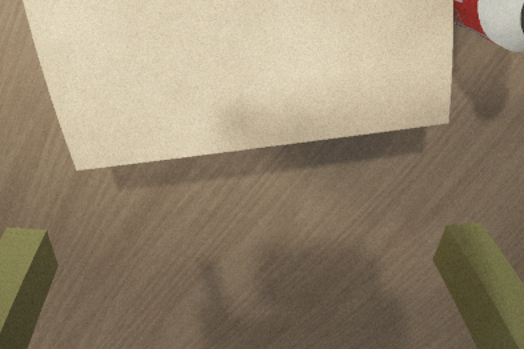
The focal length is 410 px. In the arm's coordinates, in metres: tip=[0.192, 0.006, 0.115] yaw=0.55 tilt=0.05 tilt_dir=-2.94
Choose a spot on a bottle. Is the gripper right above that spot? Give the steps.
Bottle: pixel (511, 5)
Going straight down, the gripper lands at: (247, 77)
Error right in the picture ≈ 0.131 m
Error up in the picture ≈ 0.052 m
Picture right, in the arm's axes = (cos(yaw), sin(yaw)) = (cos(0.55), sin(0.55)) = (0.853, 0.523)
Picture up, in the arm's axes = (-sin(yaw), cos(yaw)) = (-0.523, 0.853)
Move = error right * picture right + error up * picture up = 0.131 * (0.853, 0.523) + 0.052 * (-0.523, 0.853) = (0.085, 0.113) m
New position = tip + move = (0.192, 0.006) + (0.085, 0.113) = (0.277, 0.119) m
Distance to move = sqrt(0.085^2 + 0.113^2) = 0.141 m
Lined up (within 0.02 m)? 0.141 >= 0.02, so no
